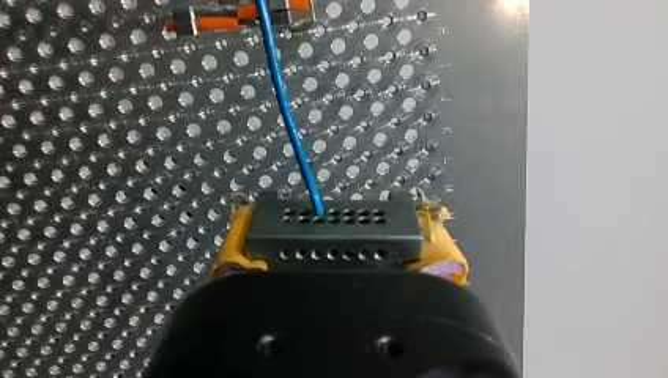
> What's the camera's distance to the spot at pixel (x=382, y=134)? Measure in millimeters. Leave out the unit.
305
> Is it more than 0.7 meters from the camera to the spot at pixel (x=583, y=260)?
No
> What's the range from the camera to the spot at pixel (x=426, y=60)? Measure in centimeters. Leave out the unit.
28.7
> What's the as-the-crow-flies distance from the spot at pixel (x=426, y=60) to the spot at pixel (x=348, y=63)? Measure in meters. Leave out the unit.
0.047
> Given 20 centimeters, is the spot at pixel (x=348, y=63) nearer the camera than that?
No
